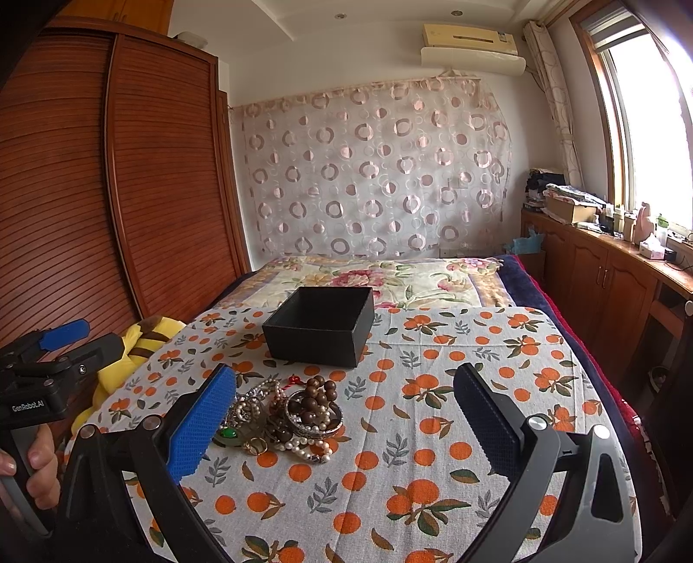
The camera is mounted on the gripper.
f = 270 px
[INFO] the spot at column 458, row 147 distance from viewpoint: 1738mm
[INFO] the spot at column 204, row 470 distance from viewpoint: 196mm
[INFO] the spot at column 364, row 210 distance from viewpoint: 2125mm
